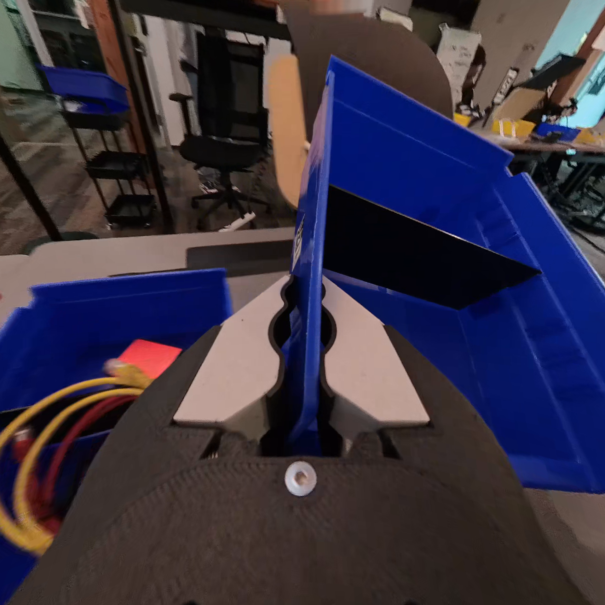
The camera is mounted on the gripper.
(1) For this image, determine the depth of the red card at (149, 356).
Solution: 1.1 ft
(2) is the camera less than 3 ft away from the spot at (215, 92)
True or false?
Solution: false
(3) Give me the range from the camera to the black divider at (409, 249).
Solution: 0.6 ft
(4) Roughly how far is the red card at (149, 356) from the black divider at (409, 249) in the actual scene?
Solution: 1.1 ft
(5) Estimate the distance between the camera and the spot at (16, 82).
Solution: 12.4 ft
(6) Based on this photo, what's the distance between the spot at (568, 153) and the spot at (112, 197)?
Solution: 14.3 ft
